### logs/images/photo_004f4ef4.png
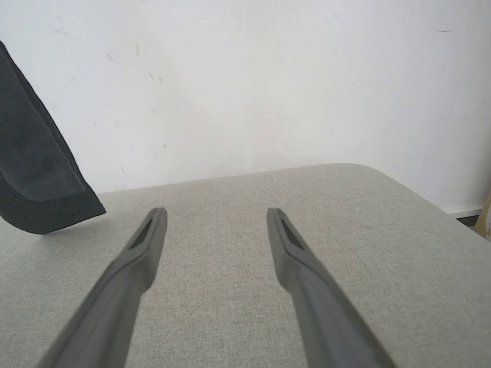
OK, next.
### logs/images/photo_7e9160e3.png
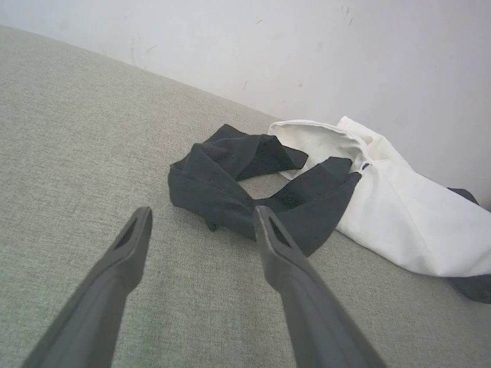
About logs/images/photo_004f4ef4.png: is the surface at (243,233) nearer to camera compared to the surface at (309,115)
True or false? true
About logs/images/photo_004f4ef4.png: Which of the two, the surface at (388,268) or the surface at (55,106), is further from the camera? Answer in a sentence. The surface at (55,106) is the farther one.
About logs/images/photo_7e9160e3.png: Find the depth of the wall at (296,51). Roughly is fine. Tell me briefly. About 22 in.
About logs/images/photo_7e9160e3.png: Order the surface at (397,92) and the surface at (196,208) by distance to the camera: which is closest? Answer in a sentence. It's the surface at (196,208).
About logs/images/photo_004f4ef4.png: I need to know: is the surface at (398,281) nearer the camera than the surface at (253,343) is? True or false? false
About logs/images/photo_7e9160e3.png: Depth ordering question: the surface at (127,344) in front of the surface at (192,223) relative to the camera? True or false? true
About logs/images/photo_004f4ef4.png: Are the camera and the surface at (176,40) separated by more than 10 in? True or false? true
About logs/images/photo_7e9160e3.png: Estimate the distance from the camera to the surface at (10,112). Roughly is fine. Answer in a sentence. The surface at (10,112) sits about 7 in away.
